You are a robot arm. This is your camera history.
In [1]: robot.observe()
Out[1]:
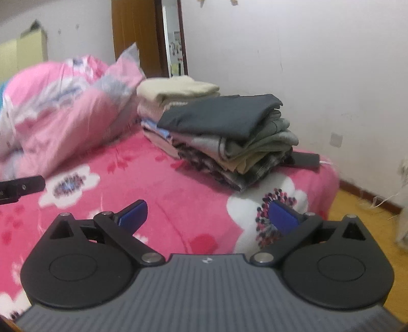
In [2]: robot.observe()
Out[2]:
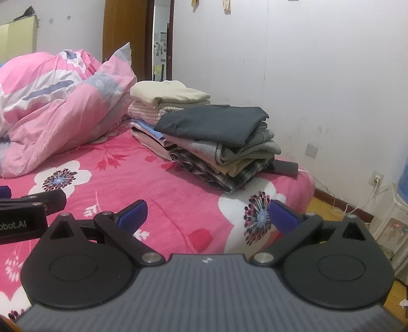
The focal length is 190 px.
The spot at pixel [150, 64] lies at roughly 261.6 cm from the camera.
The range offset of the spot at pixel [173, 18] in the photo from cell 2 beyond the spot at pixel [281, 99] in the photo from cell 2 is 56.8 cm.
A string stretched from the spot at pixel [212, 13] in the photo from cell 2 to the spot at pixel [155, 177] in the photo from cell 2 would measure 164.2 cm.
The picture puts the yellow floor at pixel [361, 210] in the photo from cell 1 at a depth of 88.3 cm.
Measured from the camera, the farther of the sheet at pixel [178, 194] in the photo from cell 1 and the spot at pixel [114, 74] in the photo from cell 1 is the spot at pixel [114, 74] in the photo from cell 1.
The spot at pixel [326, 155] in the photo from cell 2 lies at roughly 109.1 cm from the camera.
